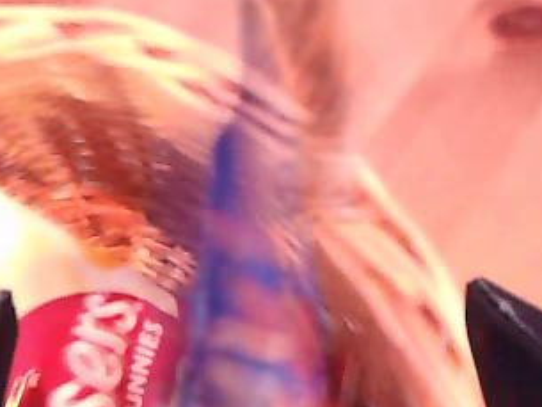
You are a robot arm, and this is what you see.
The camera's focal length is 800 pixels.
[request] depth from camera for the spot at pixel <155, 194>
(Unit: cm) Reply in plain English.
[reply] The estimated depth of the spot at pixel <155, 194> from the camera is 27.4 centimetres.
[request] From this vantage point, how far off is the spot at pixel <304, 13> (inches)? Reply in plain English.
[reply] Seen from the camera, the spot at pixel <304, 13> lies at a depth of 14.1 inches.
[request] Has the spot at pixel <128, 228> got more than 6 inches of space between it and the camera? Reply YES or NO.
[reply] YES
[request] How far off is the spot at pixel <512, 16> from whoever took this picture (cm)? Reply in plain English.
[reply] The distance between the lens and the spot at pixel <512, 16> is 35.2 centimetres.
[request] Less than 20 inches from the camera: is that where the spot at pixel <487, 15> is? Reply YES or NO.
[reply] YES
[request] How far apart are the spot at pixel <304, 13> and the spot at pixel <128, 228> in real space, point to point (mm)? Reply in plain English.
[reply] A string stretched from the spot at pixel <304, 13> to the spot at pixel <128, 228> would measure 136 millimetres.
